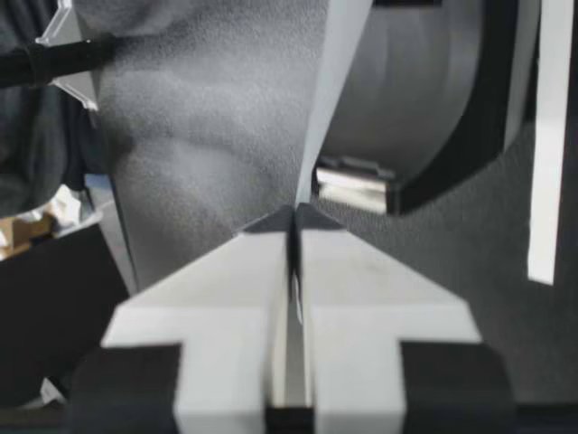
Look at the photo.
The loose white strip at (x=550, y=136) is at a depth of 18.8 cm.
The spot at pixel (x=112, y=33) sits 35.7 cm from the camera.
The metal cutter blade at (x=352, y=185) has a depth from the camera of 16.8 cm.
